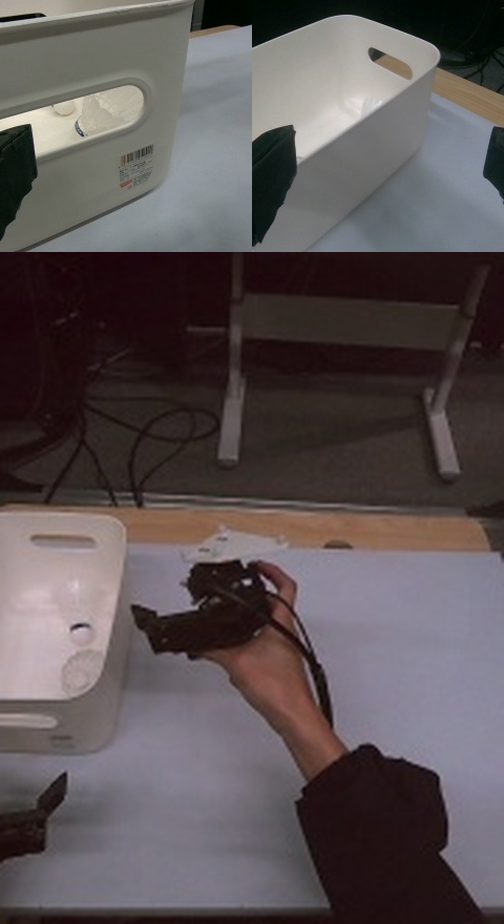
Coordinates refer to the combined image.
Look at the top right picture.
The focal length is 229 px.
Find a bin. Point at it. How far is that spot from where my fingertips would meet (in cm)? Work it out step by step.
Where the fingertips would meet: at (385, 139), depth ≈ 11.2 cm
Bin: at (318, 99), depth ≈ 37.4 cm
Forward = object depth - fingertip depth = 37.4 - 11.2 = 26.2 cm
Right of the fingertips ≈ -8.8 cm
Down from the fingertips ≈ -5.0 cm
Distance = √(forward² + right² + down²) = √(26.2² + (-8.8)² + (-5.0)²) = 28.1 cm
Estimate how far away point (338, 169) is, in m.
0.192
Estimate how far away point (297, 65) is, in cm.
31.9
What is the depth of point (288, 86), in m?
0.327
